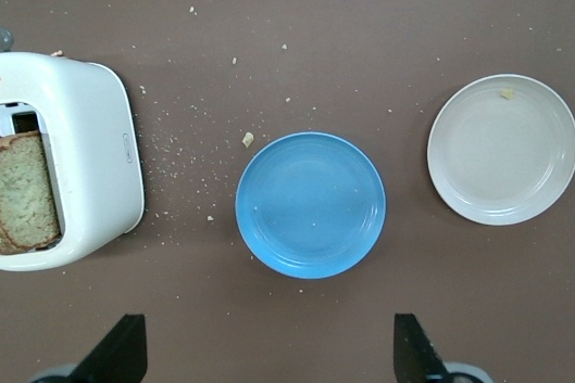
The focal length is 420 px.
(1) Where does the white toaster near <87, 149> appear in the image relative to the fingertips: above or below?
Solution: above
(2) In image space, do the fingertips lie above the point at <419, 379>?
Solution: yes
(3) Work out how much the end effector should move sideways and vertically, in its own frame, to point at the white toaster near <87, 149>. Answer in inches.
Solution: left: 8.2 in; up: 2.1 in
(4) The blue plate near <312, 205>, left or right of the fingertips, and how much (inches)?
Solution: right: 1.1 in
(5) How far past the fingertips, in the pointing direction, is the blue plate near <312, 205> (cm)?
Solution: ~40.6 cm
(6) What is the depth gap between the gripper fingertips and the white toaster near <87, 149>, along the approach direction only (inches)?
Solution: ~10.9 in
